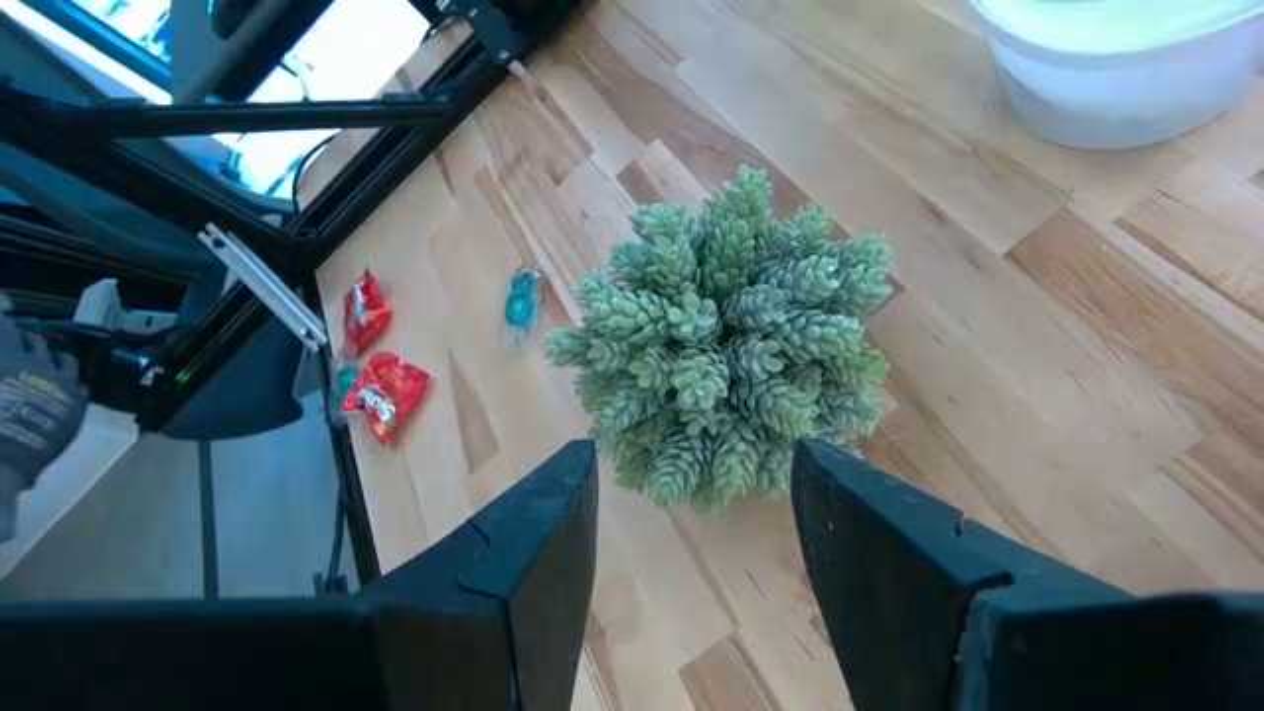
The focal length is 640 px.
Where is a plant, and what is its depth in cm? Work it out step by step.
Position in the image: (731, 366)
Endpoints: (593, 416), (887, 250)
Apparent span = √((887 - 593)² + (416 - 250)²) = 338 px
True span ≈ 13.9 cm
Depth = focal length × true span / apparent span = 640 × 13.9 / 338 = 26.3 cm
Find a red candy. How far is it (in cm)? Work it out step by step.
Position in the image: (388, 392)
Endpoints: (369, 420), (405, 363)
Apparent span = √((405 - 369)² + (420 - 363)²) = 67 px
True span ≈ 5.6 cm
Depth = focal length × true span / apparent span = 640 × 5.6 / 67 = 53.5 cm
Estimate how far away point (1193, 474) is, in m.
0.26
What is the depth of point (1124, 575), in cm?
25.8
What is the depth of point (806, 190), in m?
0.40
